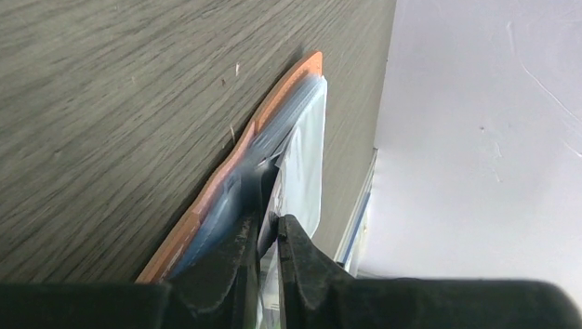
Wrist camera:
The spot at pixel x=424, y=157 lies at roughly 58.0 cm from the camera.
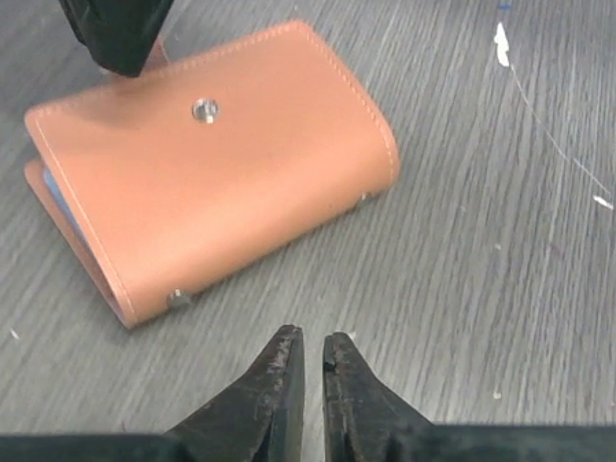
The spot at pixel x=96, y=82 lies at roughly 23.2 cm from the camera.
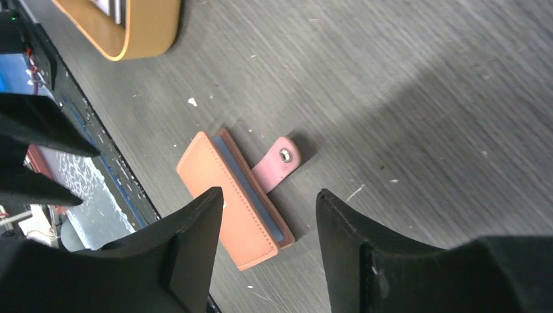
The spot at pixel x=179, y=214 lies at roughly 10.4 cm from the camera.
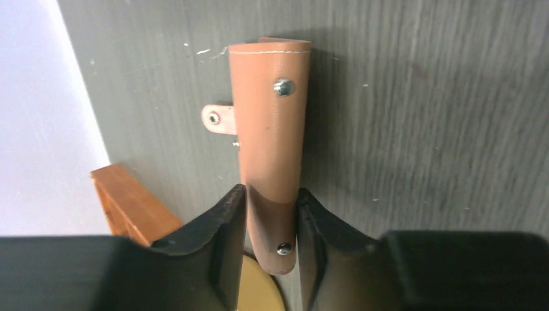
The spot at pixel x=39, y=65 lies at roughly 47.9 cm from the camera.
